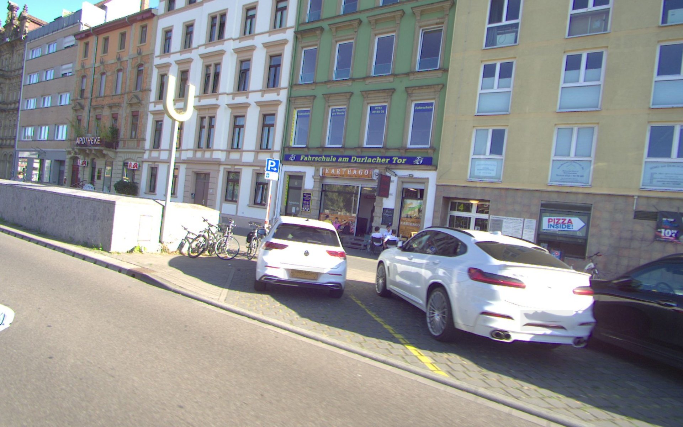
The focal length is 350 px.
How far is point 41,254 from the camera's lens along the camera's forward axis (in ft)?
26.0

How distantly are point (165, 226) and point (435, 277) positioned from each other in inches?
289

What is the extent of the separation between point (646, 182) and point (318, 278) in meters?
12.6

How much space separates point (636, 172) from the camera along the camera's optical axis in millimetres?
12099

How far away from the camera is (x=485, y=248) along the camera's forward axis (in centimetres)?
474

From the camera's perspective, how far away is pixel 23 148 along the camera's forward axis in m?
39.9

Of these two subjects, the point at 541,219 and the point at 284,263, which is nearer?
the point at 284,263

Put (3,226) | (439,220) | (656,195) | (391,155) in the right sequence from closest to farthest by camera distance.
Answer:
(3,226) < (656,195) < (439,220) < (391,155)

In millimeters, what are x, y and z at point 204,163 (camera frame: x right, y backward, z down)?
(-9301, -23471, -3839)

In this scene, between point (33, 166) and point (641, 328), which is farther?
point (33, 166)

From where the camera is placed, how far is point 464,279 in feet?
15.1

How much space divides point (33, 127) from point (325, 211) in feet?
127

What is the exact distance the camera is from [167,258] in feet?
29.2

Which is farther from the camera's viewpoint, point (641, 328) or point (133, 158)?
point (133, 158)

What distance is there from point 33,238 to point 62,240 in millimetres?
811

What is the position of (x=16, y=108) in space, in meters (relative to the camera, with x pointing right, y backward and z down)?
(-38.58, -41.48, -13.06)

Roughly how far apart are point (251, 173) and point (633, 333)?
65.0 feet

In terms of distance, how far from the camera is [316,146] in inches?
756

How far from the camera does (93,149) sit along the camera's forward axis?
2945cm

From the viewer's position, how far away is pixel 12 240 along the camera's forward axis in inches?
372

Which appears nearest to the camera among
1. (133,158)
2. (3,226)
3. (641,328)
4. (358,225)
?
(641,328)

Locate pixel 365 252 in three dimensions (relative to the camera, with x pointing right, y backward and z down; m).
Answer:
(1.07, -16.40, 1.30)

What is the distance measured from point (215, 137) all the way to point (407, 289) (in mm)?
20527
